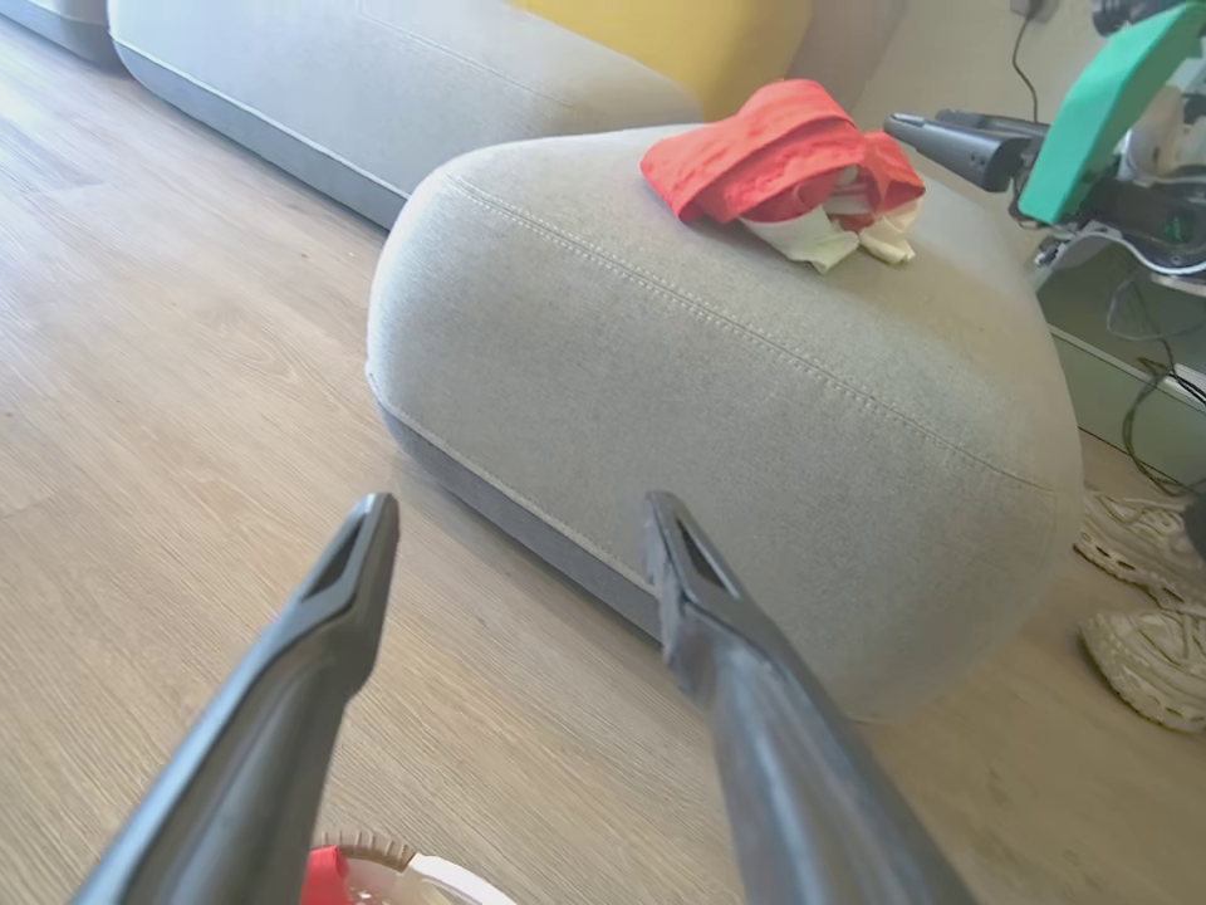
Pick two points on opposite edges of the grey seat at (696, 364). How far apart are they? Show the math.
Physical span ≈ 54.2 cm
Edges: (391, 233), (1078, 528)
Apparent span = sqrt((1078 - 391)^2 + (528 - 233)^2) = 748 px
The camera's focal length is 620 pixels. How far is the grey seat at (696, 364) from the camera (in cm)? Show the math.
Distance = focal length * physical span / apparent span = 620 * 54.2 / 748 = 44.9 cm
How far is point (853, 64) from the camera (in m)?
1.343
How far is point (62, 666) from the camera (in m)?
0.452
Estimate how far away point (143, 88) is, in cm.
132.6
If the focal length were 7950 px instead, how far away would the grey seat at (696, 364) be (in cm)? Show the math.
Distance = focal length * physical span / apparent span = 7950 * 54.2 / 748 = 576.1 cm
